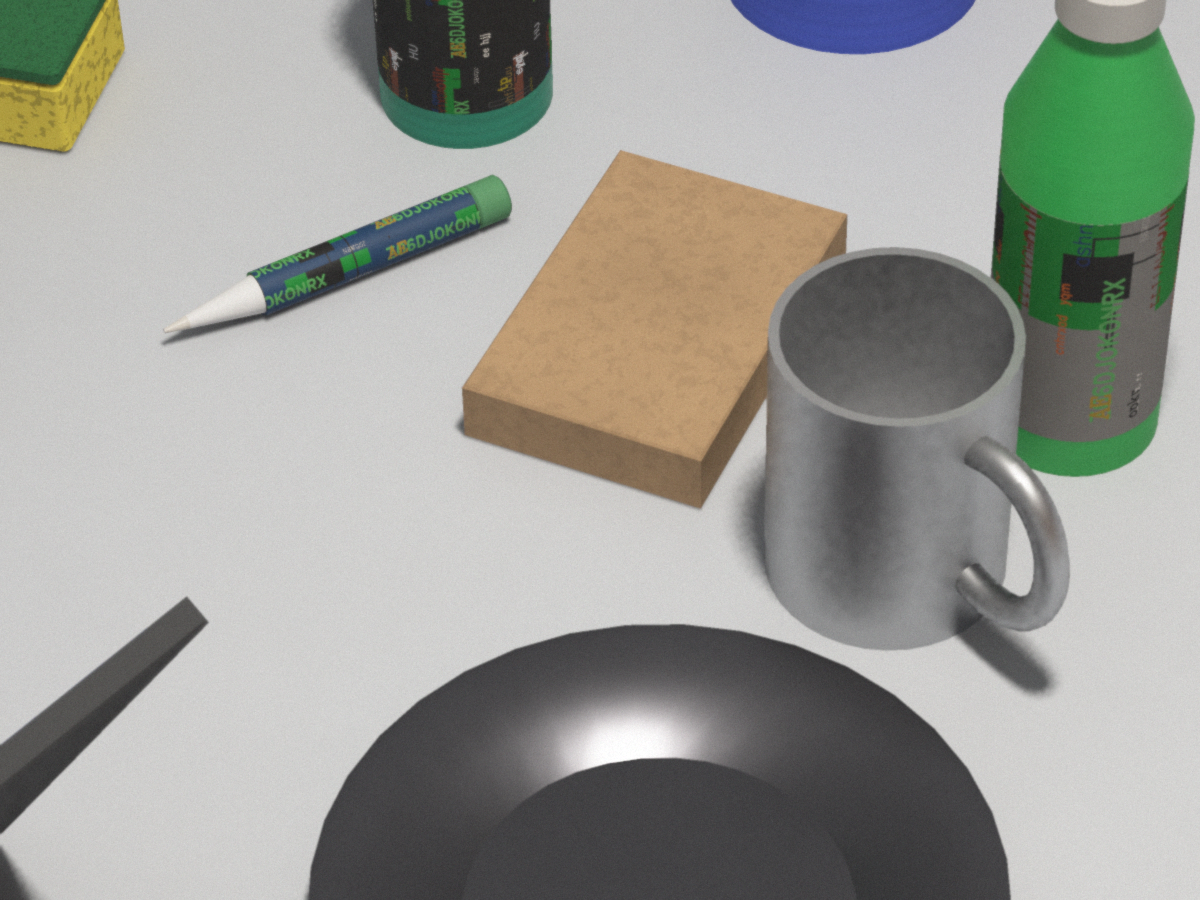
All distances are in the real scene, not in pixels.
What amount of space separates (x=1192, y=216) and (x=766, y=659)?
9.53 inches

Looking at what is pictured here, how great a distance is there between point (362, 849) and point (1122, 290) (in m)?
0.267

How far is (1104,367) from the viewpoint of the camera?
3.558ft

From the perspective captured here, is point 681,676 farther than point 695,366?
No

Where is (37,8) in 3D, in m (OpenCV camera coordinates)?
(-0.183, -0.144, 1.224)

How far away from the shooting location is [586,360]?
112.4 cm

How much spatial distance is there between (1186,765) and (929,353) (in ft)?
0.455

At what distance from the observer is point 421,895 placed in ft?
3.290

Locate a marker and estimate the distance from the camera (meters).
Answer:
(356, 253), 1.173 meters

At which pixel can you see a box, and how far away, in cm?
(649, 328), 113.3 cm

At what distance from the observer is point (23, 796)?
92.9cm

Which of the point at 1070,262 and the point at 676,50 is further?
the point at 676,50

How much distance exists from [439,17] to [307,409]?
0.449 ft

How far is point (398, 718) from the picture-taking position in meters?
1.038

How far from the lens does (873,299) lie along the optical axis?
1.064 metres

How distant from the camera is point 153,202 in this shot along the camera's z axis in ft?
3.969

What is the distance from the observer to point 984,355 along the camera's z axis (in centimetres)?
106.1

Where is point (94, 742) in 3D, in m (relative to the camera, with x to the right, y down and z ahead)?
(-0.142, 0.082, 1.053)

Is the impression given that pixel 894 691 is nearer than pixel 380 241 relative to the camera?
Yes
